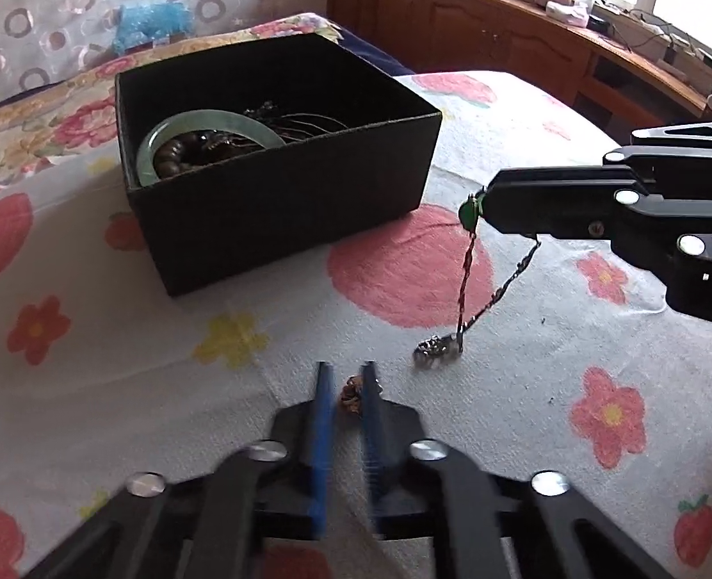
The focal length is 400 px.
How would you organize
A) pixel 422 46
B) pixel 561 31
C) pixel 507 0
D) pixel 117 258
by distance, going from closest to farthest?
pixel 117 258 → pixel 561 31 → pixel 507 0 → pixel 422 46

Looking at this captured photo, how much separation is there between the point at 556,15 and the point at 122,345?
1.456m

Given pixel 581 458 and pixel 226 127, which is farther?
pixel 226 127

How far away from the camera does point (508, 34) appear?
1.101 meters

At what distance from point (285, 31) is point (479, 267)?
1282mm

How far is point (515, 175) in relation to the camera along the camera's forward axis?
12.3 cm

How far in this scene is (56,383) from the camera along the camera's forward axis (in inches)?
4.69

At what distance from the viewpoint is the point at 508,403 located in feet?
0.450

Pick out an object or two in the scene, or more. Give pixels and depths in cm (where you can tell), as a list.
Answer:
- wooden cabinet (508, 27): 108.5 cm
- black box (282, 198): 14.2 cm
- pale green bangle (168, 132)
- flowered bedspread (59, 385): 11.9 cm
- metal pendant (433, 349): 14.9 cm

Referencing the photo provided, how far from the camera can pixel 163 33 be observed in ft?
4.403

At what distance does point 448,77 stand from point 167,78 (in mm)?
253

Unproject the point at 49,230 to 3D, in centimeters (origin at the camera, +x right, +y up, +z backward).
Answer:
(-16.7, 3.1, -16.6)

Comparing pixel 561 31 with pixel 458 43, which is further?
pixel 458 43

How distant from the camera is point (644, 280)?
0.187 metres

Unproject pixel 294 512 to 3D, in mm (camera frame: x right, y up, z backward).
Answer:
(-11, -42, -66)

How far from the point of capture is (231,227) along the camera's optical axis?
0.138 meters

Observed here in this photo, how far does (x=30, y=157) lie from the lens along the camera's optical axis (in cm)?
64.4

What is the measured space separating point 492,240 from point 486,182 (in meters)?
0.050
